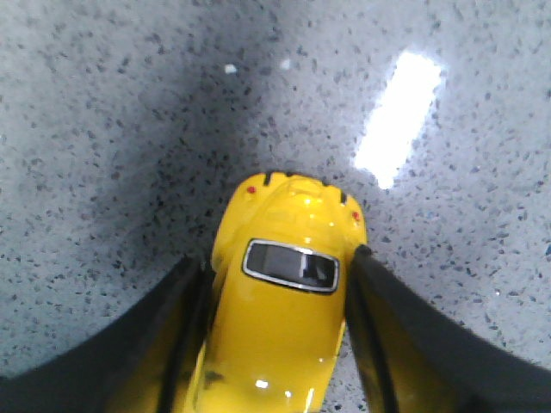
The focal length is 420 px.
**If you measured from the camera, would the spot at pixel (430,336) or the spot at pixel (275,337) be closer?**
The spot at pixel (430,336).

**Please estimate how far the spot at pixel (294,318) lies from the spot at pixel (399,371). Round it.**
0.03 m.

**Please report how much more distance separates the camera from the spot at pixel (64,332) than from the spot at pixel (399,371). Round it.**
0.08 m.

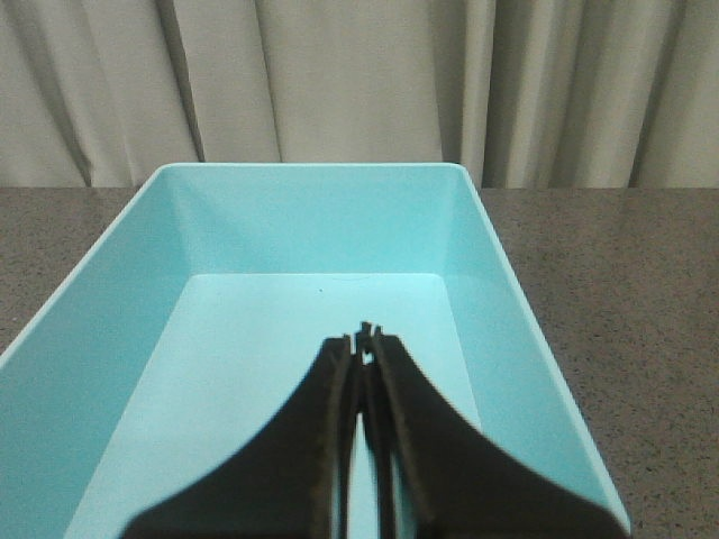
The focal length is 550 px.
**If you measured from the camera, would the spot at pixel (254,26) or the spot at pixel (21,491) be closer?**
The spot at pixel (21,491).

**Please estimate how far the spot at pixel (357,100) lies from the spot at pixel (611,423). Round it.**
0.40 m.

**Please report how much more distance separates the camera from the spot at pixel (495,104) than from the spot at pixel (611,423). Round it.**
0.29 m.

